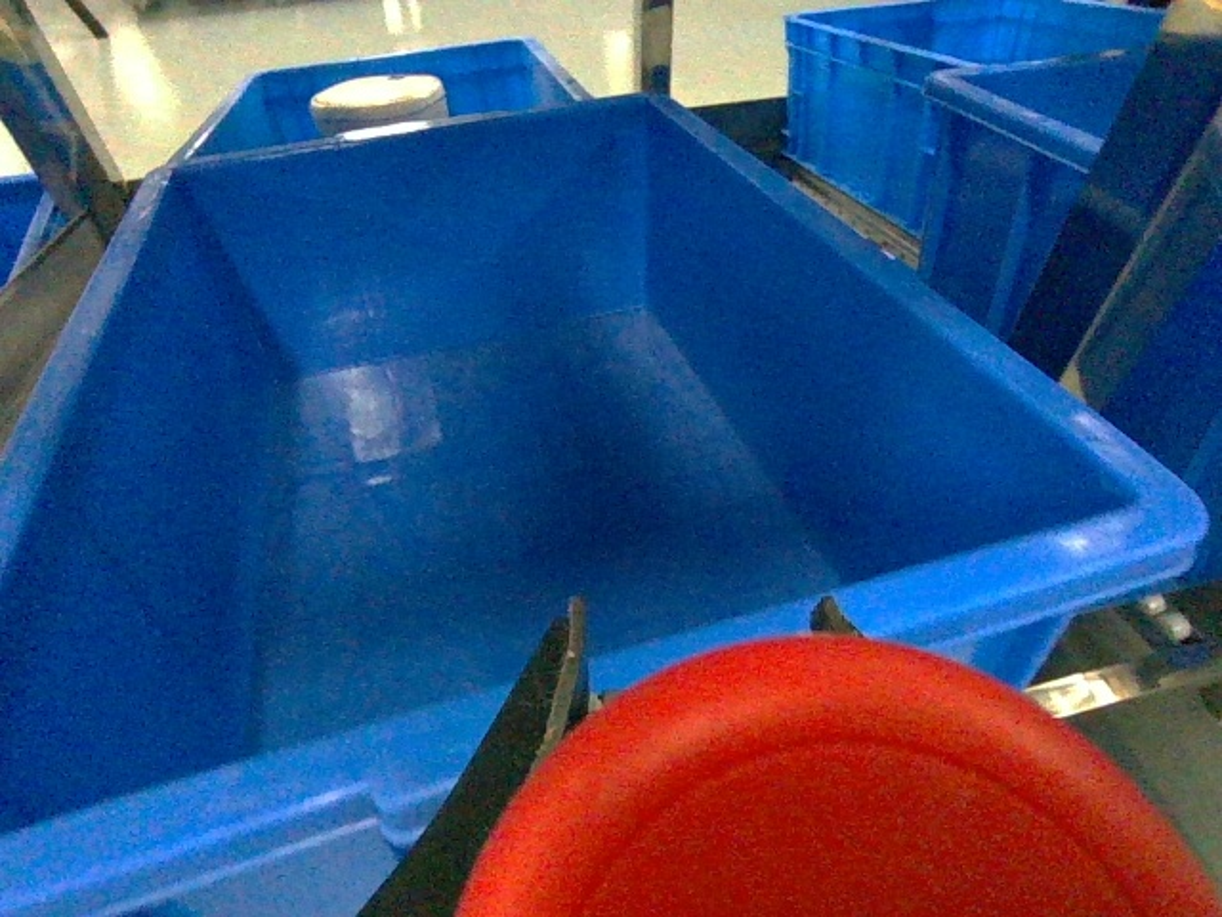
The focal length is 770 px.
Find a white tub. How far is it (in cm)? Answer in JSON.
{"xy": [375, 98], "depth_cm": 79.8}
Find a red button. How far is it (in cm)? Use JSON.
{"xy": [821, 793], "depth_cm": 6.6}
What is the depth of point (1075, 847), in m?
0.06
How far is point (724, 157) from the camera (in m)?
0.44
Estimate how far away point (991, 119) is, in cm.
50.9
